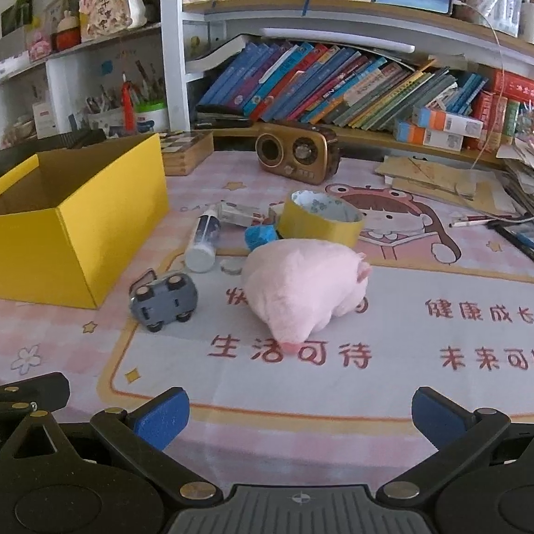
- The pink plush toy: how wide? Give it in inches.
= 3.5
- I'd like to know the distance between the pink plush toy at pixel (297, 283) and the yellow box at pixel (55, 230). Give it in inches.
= 8.4
